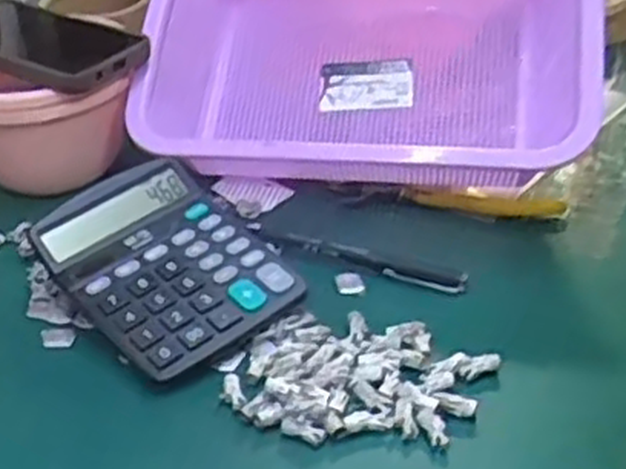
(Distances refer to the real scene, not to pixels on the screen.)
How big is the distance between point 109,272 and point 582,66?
488 millimetres

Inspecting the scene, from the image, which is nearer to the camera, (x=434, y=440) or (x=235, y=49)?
(x=434, y=440)

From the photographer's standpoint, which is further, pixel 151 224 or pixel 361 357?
pixel 151 224

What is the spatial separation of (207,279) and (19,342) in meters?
0.121

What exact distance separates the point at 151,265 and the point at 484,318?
0.652ft

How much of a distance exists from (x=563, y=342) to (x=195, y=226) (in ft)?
0.748

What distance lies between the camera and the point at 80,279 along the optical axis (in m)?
0.534

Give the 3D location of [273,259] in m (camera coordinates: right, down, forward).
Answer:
(-0.025, 0.016, 0.558)

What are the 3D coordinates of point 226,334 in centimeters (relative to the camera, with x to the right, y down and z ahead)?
(-5.0, 5.8, 51.3)

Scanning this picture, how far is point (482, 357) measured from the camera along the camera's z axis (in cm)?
51.1

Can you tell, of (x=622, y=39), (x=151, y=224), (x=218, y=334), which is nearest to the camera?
(x=218, y=334)

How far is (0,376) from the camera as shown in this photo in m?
0.502

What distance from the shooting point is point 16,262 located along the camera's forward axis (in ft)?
1.963

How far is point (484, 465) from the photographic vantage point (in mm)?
463

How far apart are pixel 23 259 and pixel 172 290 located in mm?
131

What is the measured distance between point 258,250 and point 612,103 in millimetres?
412

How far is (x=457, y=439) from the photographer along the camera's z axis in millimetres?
469

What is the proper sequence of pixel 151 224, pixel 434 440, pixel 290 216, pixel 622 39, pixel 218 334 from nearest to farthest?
1. pixel 434 440
2. pixel 218 334
3. pixel 151 224
4. pixel 290 216
5. pixel 622 39

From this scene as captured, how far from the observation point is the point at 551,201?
0.650 meters

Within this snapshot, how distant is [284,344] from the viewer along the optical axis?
52.3 cm

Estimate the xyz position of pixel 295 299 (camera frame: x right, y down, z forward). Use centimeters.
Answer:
(-1.1, 3.9, 54.4)

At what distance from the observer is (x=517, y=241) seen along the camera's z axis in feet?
2.044

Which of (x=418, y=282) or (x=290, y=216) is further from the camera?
(x=290, y=216)
